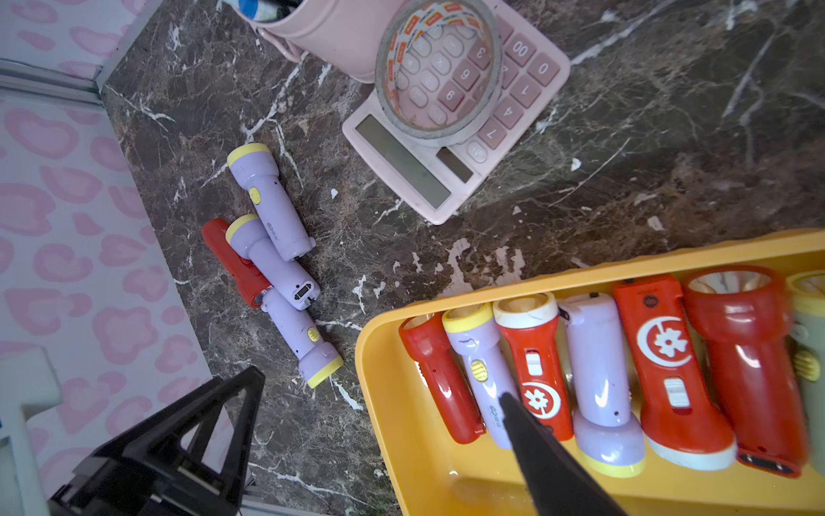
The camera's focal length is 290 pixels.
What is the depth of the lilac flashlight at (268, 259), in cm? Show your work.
Real span: about 13.0 cm
Opposite edges: (235, 221), (309, 305)
Apparent span = sqrt((309 - 235)^2 + (305 - 221)^2) = 112 px
Depth = focal length * real span / apparent span = 290 * 13.0 / 112 = 33.7 cm
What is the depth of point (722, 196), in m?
0.207
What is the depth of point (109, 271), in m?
0.480
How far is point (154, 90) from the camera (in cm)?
41.3
